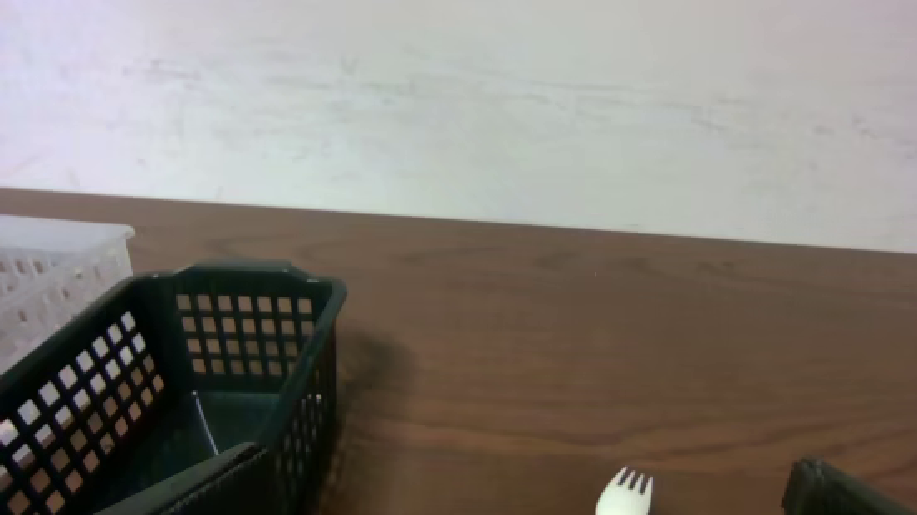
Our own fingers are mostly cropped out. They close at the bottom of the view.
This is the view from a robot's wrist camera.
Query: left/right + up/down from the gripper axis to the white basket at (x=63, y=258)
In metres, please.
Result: 0.315 to the left and 0.055 down
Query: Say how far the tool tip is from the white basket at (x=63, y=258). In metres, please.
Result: 0.416
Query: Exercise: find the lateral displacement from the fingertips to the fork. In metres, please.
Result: 0.050 to the right
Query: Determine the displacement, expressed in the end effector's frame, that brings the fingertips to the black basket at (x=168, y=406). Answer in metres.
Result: 0.222 to the left, 0.127 down and 0.198 forward
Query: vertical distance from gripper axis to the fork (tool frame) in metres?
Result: 0.152 down
